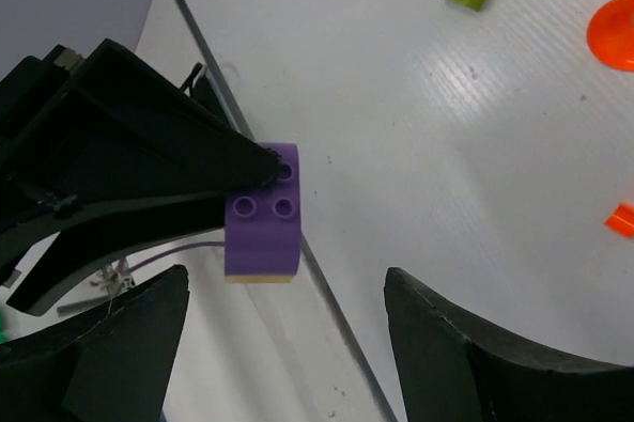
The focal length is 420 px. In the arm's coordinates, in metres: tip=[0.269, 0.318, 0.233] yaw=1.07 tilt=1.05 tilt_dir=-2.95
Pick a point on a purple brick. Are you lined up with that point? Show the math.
Purple brick: pixel (263, 219)
Where the gripper would land if it went straight down: (527, 218)
Error right in the picture ≈ -0.026 m
Error up in the picture ≈ 0.016 m
Picture right, in the arm's axes = (cos(yaw), sin(yaw)) = (cos(1.07), sin(1.07)) = (0.480, 0.877)
Picture up, in the arm's axes = (-sin(yaw), cos(yaw)) = (-0.877, 0.480)
Move = error right · picture right + error up · picture up = -0.026 · (0.480, 0.877) + 0.016 · (-0.877, 0.480) = (-0.027, -0.015) m
New position = tip + move = (0.269, 0.318) + (-0.027, -0.015) = (0.242, 0.303) m
Distance to move = √((-0.027)² + (-0.015)²) = 0.031 m
Lined up (within 0.02 m)? 0.031 ≥ 0.02, so no
